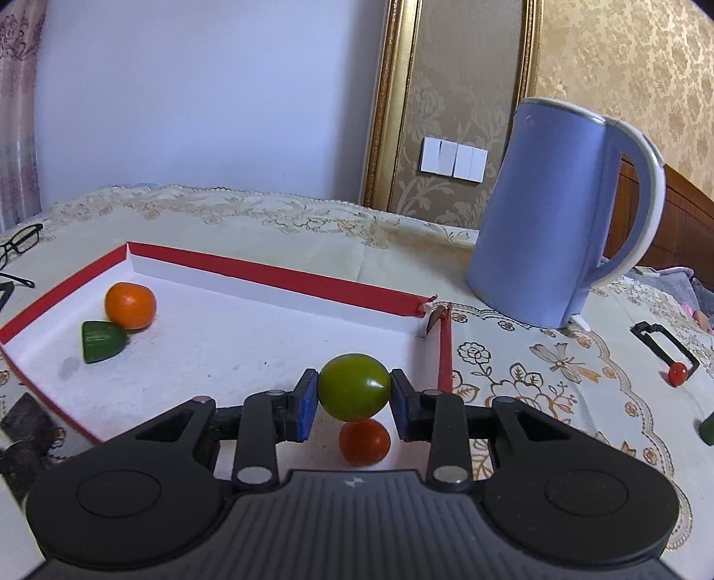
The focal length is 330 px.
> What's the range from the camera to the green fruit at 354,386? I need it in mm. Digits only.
127
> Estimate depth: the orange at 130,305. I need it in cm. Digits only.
20.1
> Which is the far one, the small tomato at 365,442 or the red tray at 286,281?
red tray
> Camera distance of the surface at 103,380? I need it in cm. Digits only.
17.6
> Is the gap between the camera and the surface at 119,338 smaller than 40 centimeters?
yes
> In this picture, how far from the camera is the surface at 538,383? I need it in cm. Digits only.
23.4
